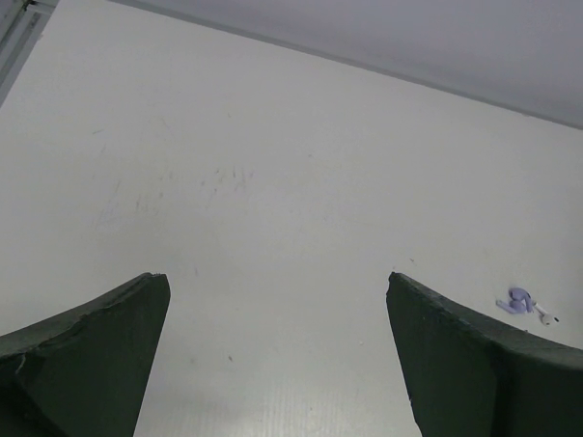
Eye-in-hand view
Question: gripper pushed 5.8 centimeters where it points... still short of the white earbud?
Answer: yes

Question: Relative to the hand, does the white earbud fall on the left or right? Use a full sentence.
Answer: Aligning the TCP with the white earbud requires a shift to the right.

